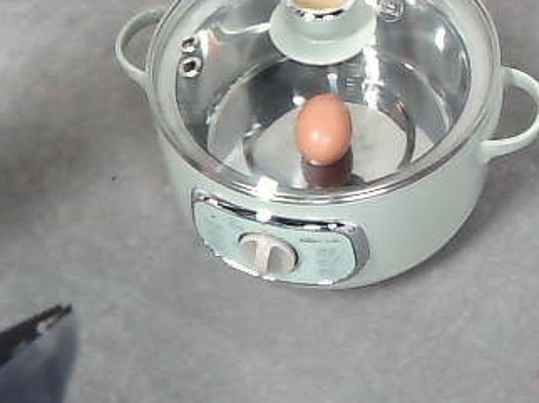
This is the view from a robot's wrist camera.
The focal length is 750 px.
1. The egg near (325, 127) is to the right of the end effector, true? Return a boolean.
False
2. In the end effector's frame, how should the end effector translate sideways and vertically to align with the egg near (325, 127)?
Left 19 mm / down 88 mm.
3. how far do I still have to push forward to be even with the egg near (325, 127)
403 mm.
